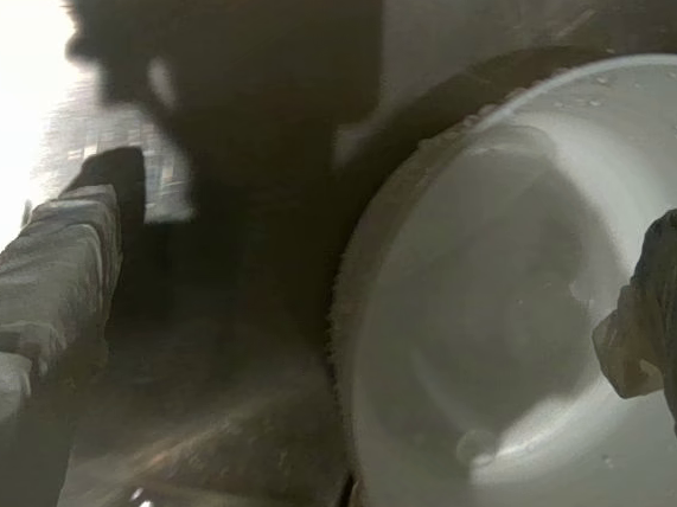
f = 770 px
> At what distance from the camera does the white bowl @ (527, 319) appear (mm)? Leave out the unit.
195
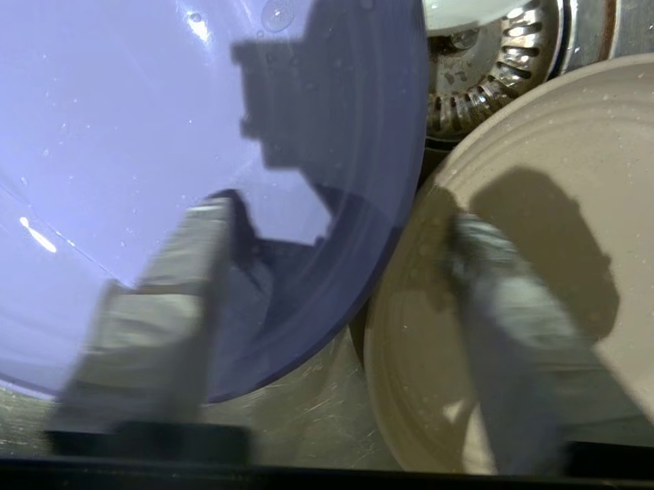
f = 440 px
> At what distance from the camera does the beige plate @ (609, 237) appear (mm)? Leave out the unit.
181
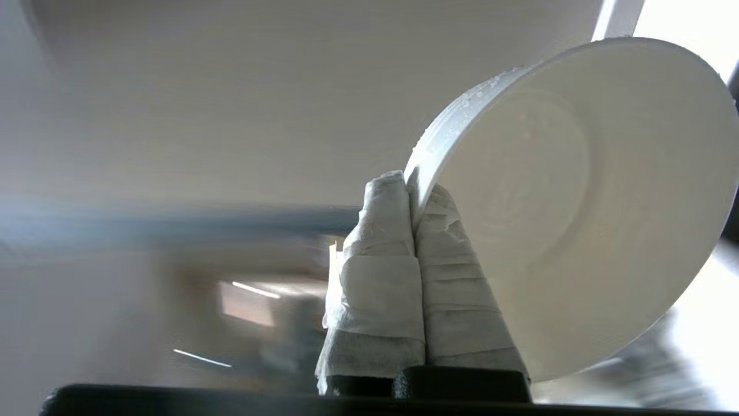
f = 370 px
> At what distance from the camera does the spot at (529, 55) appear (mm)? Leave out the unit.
542
